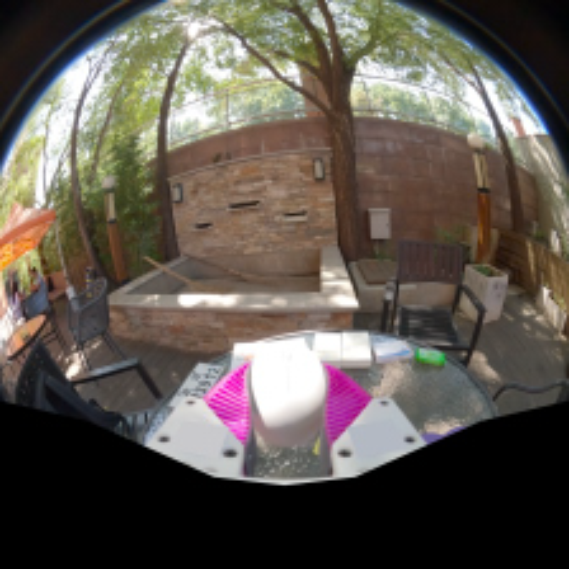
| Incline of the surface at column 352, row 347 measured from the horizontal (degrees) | 0 |
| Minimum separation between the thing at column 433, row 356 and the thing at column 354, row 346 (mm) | 124 |
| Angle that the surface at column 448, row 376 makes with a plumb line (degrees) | 90 |
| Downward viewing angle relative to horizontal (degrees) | 22 |
